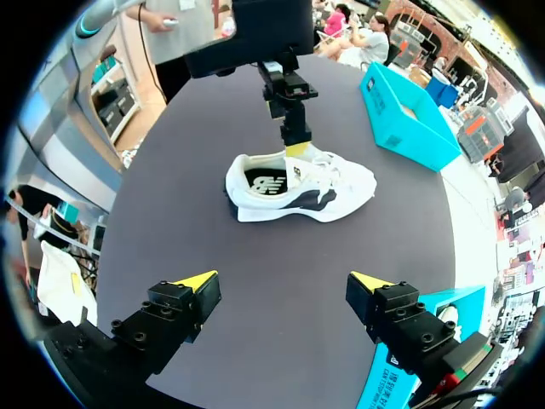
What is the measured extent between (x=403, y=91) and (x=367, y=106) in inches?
10.78

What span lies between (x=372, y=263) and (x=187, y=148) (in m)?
0.479

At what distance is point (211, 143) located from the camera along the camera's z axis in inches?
14.56

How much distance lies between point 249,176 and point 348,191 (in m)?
0.172

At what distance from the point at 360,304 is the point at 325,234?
0.834ft

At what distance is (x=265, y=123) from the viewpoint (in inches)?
16.11

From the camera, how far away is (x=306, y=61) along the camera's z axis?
1.939ft

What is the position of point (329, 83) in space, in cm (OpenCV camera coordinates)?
(17.1, -47.4, 53.6)

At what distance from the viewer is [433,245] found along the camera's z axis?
14.30 inches

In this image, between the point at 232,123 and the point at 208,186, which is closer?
the point at 208,186

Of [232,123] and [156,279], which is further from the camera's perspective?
[232,123]

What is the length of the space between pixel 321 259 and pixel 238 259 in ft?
0.491

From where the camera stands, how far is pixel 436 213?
1.322ft

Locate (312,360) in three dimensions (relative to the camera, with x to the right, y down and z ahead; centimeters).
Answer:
(5.2, 28.3, 24.4)

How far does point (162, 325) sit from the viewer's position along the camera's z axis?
0.160 feet

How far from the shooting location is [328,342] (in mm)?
261

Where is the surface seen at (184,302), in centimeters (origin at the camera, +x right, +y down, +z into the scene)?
(-4.7, 4.3, 6.6)

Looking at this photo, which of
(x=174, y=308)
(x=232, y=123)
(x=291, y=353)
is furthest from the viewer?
(x=232, y=123)

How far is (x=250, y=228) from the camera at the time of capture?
1.042 feet

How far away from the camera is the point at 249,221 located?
0.321 meters

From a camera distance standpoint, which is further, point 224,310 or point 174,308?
point 224,310

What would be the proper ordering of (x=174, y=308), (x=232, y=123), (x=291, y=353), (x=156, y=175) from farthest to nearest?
(x=232, y=123), (x=156, y=175), (x=291, y=353), (x=174, y=308)

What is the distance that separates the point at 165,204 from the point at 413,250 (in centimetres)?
56.9
